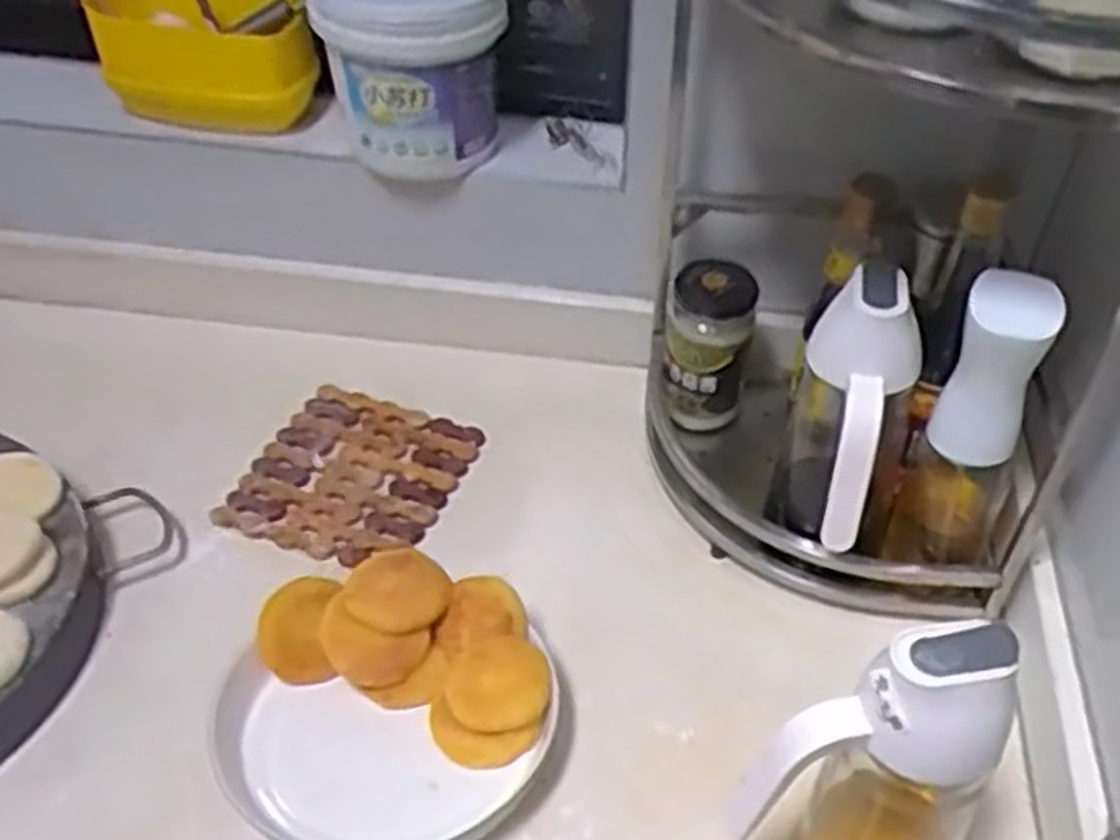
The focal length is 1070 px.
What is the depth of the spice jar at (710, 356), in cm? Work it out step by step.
Edges: (718, 258), (694, 433)
Real span ≈ 12.9 cm
Span in pixels = √((718 − 694)² + (433 − 258)²) = 177 px
Distance from the camera = focal length × real span ÷ span in pixels = 1070 × 12.9 ÷ 177 = 78.0 cm
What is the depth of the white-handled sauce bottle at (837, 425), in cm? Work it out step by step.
Edges: (888, 264), (823, 548)
Real span ≈ 17.7 cm
Span in pixels = √((888 − 823)² + (548 − 264)²) = 291 px
Distance from the camera = focal length × real span ÷ span in pixels = 1070 × 17.7 ÷ 291 = 65.1 cm
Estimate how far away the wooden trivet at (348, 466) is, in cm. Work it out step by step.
Edges: (210, 515), (484, 437)
Real span ≈ 20.3 cm
Span in pixels = √((484 − 210)² + (515 − 437)²) = 285 px
Distance from the camera = focal length × real span ÷ span in pixels = 1070 × 20.3 ÷ 285 = 76.2 cm
